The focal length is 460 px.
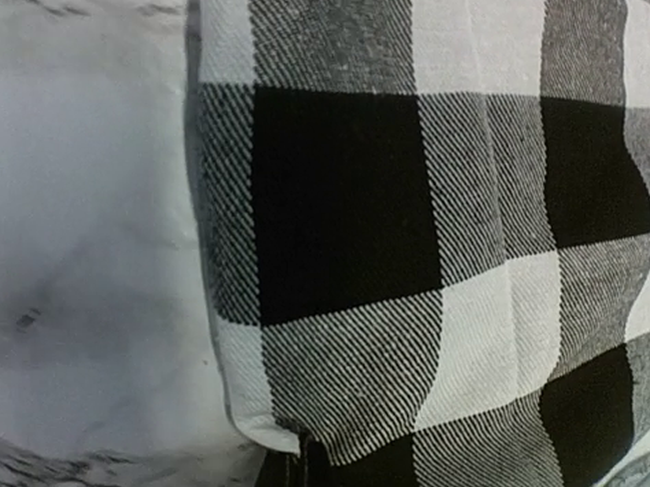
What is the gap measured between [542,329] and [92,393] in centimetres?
10.3

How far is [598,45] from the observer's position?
10.5cm

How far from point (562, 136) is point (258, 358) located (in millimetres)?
89

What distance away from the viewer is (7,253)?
68 millimetres

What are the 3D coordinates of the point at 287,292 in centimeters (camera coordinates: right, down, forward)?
(-0.7, 0.9, 8.1)

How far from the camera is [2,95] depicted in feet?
0.207

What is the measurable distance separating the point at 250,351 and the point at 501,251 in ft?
0.190

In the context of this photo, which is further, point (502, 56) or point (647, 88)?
point (647, 88)

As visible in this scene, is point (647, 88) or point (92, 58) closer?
point (92, 58)

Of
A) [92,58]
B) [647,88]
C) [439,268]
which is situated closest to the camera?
[92,58]

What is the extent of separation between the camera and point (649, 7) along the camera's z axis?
11.4 centimetres

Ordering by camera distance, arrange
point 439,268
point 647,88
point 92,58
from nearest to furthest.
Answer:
point 92,58, point 439,268, point 647,88

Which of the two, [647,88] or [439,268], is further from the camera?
[647,88]

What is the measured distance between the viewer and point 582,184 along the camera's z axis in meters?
0.107

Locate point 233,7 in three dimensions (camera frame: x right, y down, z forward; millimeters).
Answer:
(-15, -39, 69)

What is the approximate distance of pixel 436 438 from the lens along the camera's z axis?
0.333 feet

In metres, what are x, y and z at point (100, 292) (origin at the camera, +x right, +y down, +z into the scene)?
(-0.040, 0.009, 0.076)

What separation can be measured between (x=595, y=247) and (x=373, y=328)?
0.226ft

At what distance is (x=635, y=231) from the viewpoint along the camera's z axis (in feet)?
0.381

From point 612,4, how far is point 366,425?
0.434ft

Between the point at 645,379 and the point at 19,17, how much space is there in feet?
0.655

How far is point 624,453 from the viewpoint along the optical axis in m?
0.136

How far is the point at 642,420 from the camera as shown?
135 millimetres
